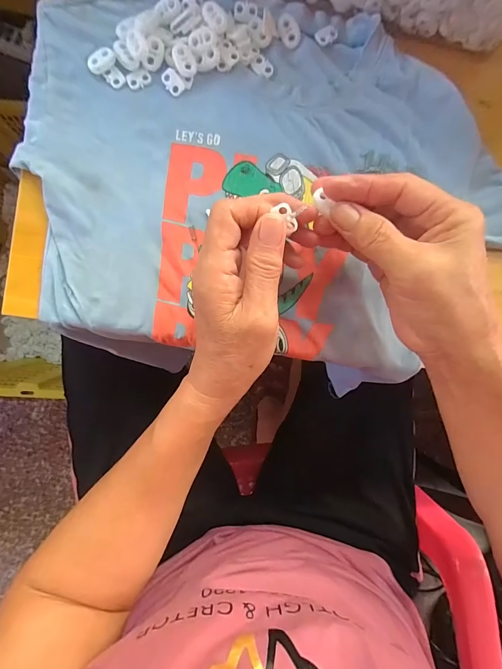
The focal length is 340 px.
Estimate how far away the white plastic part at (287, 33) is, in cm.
27.2
